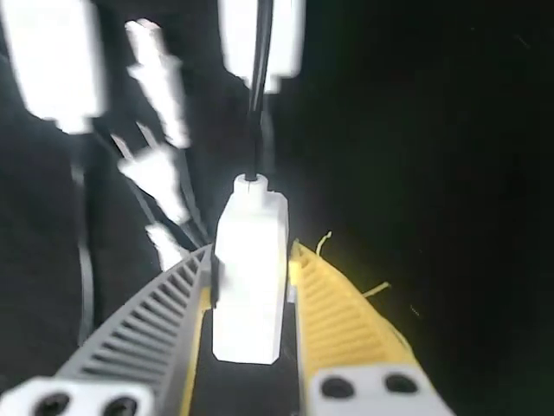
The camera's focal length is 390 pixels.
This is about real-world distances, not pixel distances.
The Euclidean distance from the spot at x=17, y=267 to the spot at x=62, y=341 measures 5.3 cm.
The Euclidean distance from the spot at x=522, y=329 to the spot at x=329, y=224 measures 13.5 cm.
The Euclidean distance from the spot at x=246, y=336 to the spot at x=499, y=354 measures 18.5 cm.
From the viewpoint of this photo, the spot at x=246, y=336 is 13.5 cm away.
